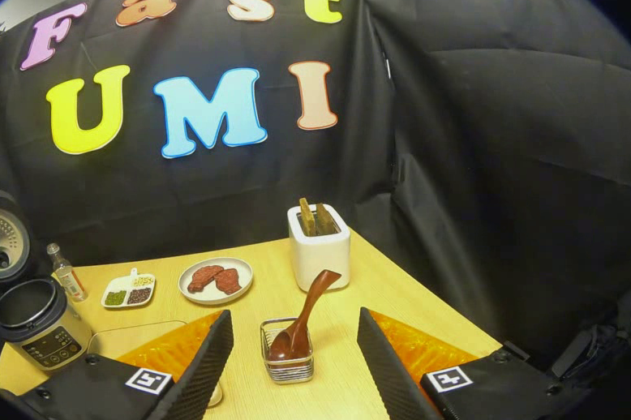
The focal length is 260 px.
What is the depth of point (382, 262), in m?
0.67
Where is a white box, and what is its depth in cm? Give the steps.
Position in the image: (319, 251)
Opposite edges: (290, 249), (349, 244)
Apparent size = sqrt((349 - 290)^2 + (249 - 244)^2) = 59 px
Actual size ≈ 12.6 cm
Depth = focal length * actual size / apparent size = 260 * 12.6 / 59 = 55.5 cm
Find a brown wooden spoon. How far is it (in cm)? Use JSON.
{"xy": [290, 347], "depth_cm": 33.4}
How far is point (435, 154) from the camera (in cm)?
86.7
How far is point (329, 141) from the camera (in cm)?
99.5
